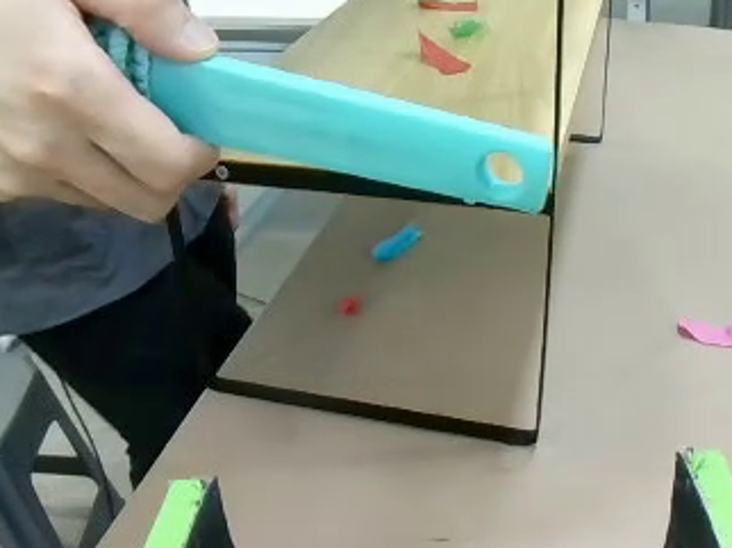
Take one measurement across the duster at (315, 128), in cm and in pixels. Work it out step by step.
Actual size: about 2.8 cm
Edges: (306, 166), (327, 82)
Apparent size = sqrt((327 - 306)^2 + (166 - 82)^2) = 87 px
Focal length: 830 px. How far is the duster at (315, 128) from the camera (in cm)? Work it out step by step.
Distance = focal length * actual size / apparent size = 830 * 2.8 / 87 = 26.7 cm
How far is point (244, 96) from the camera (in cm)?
26.0
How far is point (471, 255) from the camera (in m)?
0.612
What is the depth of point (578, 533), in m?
0.392
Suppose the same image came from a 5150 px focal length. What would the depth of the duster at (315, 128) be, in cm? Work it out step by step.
Distance = focal length * actual size / apparent size = 5150 * 2.8 / 87 = 165.7 cm
